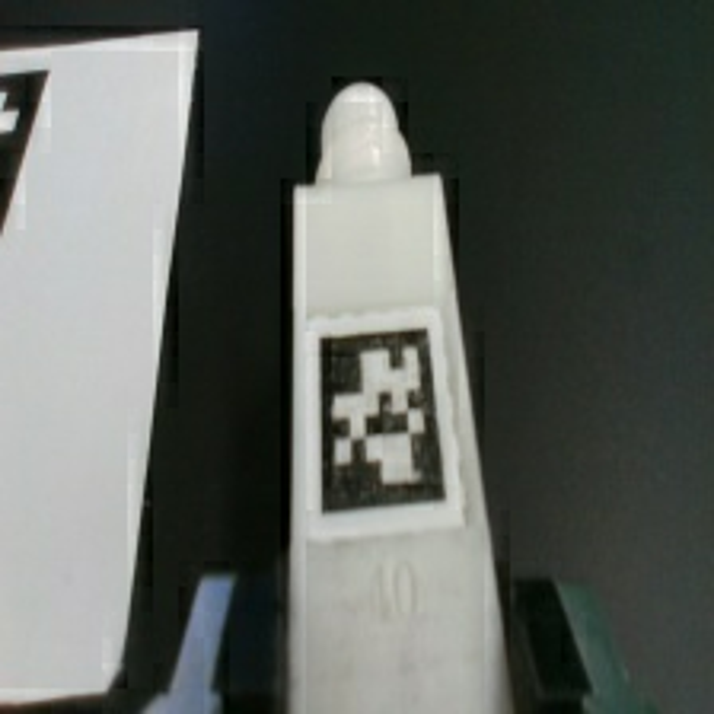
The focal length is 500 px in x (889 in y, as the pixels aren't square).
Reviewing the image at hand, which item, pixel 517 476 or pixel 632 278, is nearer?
pixel 517 476

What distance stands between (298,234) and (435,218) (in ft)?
0.09

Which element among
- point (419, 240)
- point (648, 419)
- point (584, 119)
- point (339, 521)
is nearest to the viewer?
point (339, 521)

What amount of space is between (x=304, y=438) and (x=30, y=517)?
2.76 inches

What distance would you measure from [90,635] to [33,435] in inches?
1.37

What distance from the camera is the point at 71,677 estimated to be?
0.10 metres

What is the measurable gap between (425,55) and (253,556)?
113 mm

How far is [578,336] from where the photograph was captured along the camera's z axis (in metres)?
0.13

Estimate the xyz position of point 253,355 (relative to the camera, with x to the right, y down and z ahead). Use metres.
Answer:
(-0.027, 0.001, 0.125)

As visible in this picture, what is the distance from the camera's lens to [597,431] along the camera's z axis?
0.380ft

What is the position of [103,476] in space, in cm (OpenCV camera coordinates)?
(-5.8, 1.6, 11.3)

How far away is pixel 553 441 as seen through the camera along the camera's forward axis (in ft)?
0.38

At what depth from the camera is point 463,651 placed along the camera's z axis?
63 millimetres

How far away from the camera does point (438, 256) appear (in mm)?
94

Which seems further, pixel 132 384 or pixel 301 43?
pixel 301 43

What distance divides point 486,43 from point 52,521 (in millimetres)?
150

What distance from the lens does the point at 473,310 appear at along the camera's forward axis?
0.13 m

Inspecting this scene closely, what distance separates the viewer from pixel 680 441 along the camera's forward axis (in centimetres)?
11.5

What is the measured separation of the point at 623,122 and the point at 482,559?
12.5 cm

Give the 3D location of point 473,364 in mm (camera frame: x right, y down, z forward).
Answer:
(27, 2, 124)

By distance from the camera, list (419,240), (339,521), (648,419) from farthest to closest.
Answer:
1. (648,419)
2. (419,240)
3. (339,521)

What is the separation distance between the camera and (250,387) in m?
0.12

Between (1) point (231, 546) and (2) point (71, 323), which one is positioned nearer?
(1) point (231, 546)
